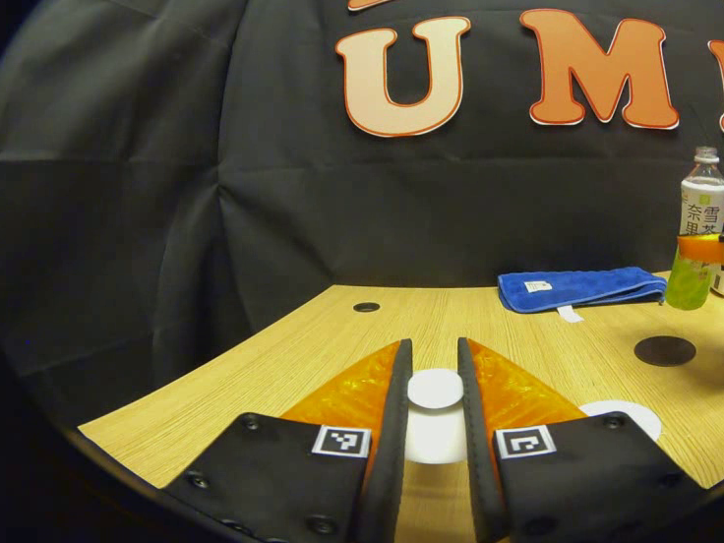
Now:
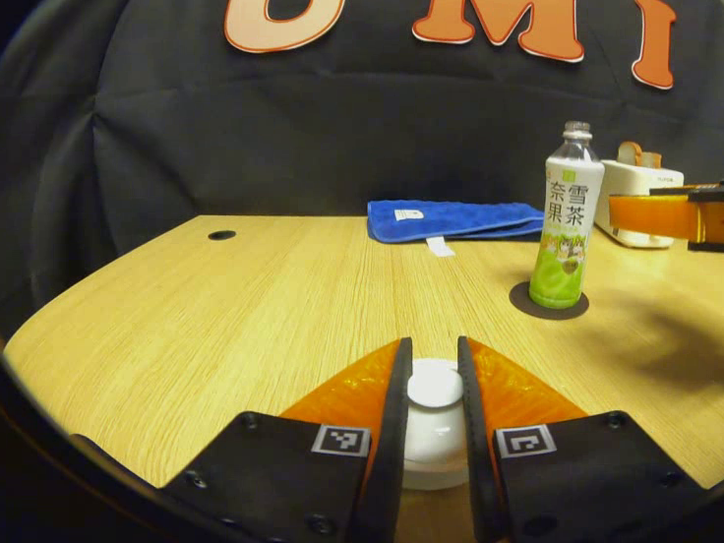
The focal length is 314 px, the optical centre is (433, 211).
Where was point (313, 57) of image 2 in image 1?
[440, 142]
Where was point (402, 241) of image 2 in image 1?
[536, 311]
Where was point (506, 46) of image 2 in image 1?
[612, 122]
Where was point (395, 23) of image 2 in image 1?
[513, 106]
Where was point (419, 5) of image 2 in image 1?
[531, 87]
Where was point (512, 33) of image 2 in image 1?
[616, 109]
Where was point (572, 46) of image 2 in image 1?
[668, 113]
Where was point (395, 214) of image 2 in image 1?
[526, 287]
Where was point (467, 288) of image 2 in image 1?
[600, 348]
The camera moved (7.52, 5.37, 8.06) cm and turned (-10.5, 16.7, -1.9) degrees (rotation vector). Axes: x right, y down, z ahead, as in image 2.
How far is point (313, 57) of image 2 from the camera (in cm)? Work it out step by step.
In image 1: (440, 142)
Lens distortion: too large to triangulate
Depth ≈ 51.1 cm
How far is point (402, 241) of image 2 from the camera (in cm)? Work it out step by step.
In image 1: (536, 311)
Lens distortion: too large to triangulate
Depth ≈ 53.3 cm
